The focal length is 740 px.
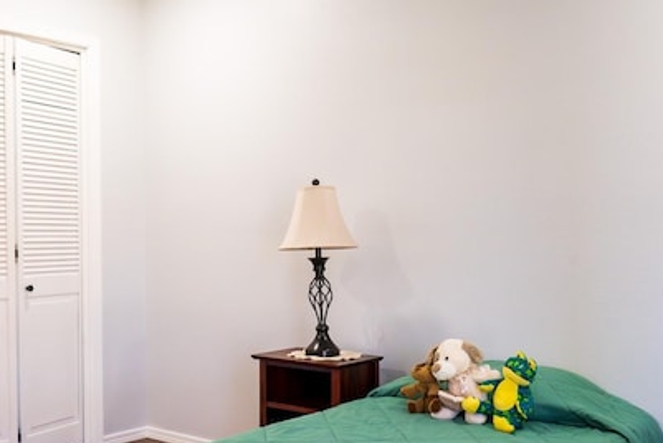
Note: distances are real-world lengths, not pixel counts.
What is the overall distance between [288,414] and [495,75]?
171cm

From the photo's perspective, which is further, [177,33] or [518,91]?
[177,33]

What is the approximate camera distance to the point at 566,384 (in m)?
2.65

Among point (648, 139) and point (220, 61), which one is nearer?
point (648, 139)

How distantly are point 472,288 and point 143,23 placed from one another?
2623mm

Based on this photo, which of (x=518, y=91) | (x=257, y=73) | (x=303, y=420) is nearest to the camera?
(x=303, y=420)

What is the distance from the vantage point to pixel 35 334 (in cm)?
385

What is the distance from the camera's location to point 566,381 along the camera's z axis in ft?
8.82

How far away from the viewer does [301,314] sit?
3.72 meters

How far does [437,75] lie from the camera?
328 cm

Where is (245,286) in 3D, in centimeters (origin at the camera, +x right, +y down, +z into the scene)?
(-46, 35, 395)

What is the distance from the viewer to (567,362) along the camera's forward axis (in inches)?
113

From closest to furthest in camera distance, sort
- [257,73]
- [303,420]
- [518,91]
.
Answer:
[303,420]
[518,91]
[257,73]

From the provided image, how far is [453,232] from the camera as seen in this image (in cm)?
319

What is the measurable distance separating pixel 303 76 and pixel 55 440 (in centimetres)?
234

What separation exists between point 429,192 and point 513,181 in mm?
395

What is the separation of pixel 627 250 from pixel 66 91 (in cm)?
298

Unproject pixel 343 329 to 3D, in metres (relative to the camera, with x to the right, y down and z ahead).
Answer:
(0.06, 0.52, 3.57)

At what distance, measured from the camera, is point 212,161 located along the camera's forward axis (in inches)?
162

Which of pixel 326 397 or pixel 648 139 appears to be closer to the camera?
pixel 648 139

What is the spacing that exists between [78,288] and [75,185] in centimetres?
57

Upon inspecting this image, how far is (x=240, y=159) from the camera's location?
400 cm

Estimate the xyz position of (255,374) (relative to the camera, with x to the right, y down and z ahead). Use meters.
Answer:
(-0.40, 0.81, 3.89)
